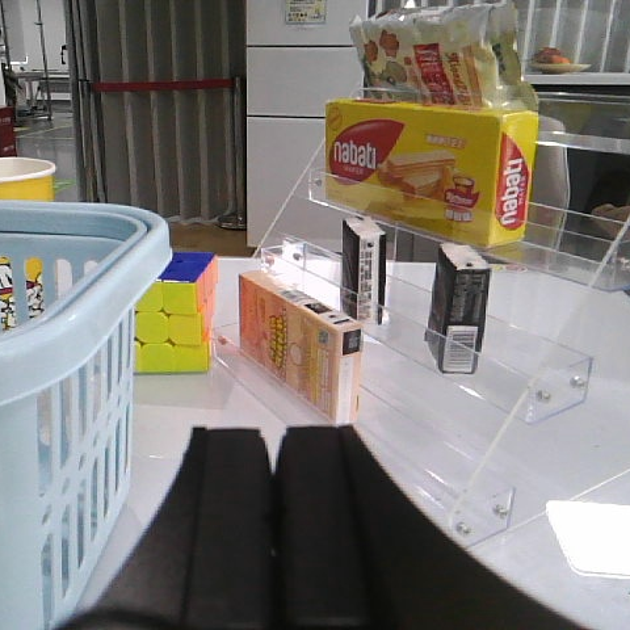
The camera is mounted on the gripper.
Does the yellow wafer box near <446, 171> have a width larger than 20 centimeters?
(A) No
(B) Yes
(A)

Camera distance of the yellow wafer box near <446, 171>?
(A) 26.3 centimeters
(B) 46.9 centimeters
(B)

